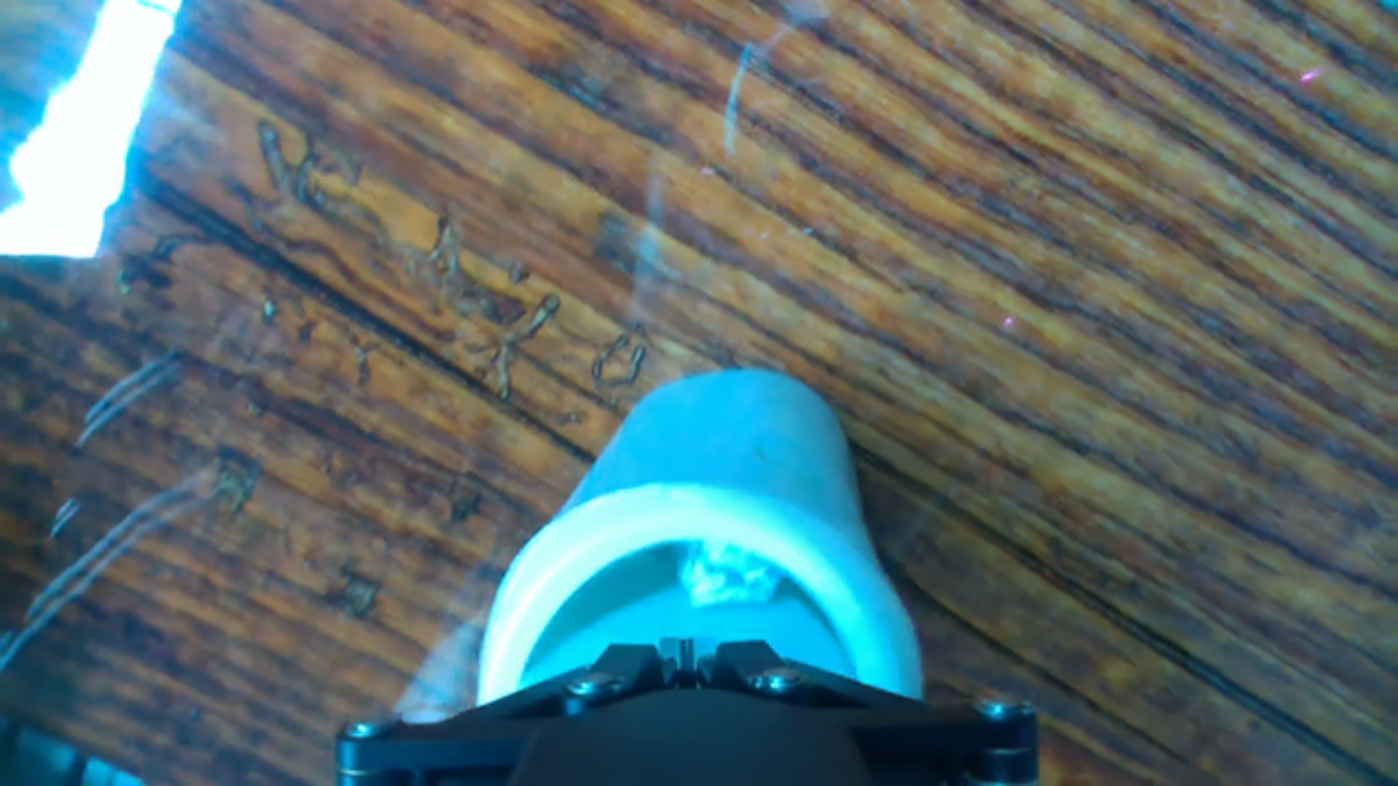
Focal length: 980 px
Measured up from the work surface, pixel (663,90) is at 0 centimeters.
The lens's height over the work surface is 38 centimeters.
